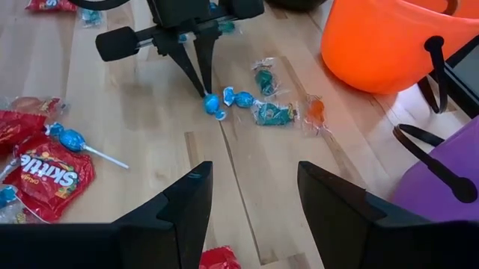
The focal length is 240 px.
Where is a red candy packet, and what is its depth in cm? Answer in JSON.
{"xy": [52, 176], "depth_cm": 22.2}
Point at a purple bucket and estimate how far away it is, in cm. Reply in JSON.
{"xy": [423, 195], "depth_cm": 19.9}
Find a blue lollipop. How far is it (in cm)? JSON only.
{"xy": [69, 137], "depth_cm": 24.4}
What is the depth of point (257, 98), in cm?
32.5
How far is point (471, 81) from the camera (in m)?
0.372
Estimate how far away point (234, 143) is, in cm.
28.3
